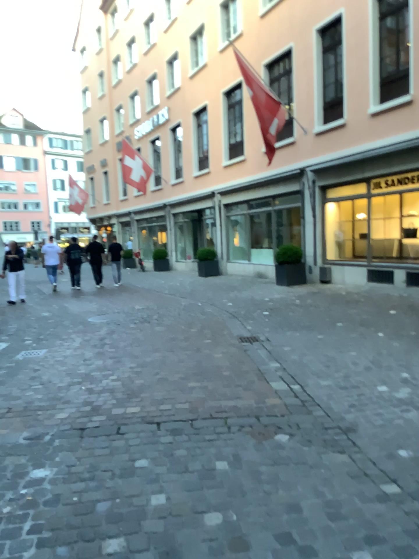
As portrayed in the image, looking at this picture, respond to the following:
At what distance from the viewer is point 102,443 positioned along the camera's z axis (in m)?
3.01

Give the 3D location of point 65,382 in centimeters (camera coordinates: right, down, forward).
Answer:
(-139, 106, 445)

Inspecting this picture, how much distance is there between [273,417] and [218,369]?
1.28 m

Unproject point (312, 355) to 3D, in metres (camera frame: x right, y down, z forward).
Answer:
(1.10, 0.88, 4.87)

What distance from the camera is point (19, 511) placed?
7.43 feet

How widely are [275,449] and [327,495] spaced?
56 centimetres

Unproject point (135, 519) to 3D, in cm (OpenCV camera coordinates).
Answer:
(-35, 116, 216)

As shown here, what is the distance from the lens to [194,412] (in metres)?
3.51

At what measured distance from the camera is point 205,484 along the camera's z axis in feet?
8.03

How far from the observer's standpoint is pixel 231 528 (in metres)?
2.09

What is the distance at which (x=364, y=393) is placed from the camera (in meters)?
3.81

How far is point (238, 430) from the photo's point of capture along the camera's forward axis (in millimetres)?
3182

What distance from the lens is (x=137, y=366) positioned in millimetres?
4816

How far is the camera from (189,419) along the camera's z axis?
3387mm

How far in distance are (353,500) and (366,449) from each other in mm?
591
